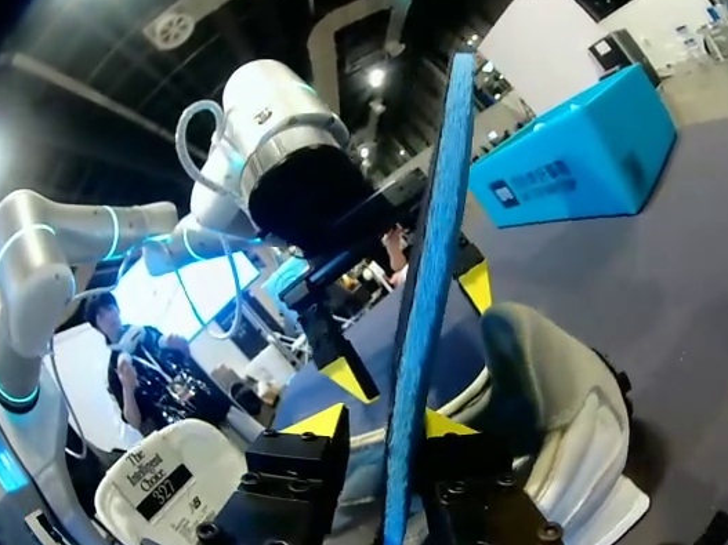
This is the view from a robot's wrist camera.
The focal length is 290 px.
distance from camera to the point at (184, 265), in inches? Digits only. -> 20.4
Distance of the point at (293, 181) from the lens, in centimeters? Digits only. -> 15.2
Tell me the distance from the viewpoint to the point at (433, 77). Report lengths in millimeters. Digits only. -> 6204
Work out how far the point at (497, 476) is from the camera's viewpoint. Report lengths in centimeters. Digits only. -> 6.2
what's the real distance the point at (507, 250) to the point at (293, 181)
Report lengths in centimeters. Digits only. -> 40.6
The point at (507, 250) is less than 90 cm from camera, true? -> yes
